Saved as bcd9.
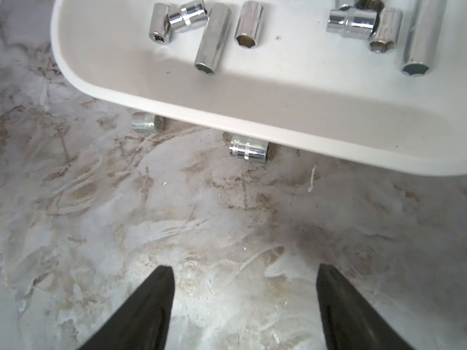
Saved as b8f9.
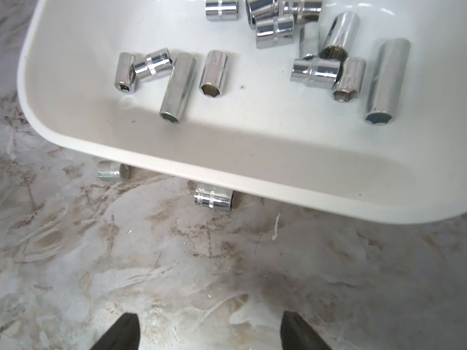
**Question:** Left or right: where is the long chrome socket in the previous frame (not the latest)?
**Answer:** Right

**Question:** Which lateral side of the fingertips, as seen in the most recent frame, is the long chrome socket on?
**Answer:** Right

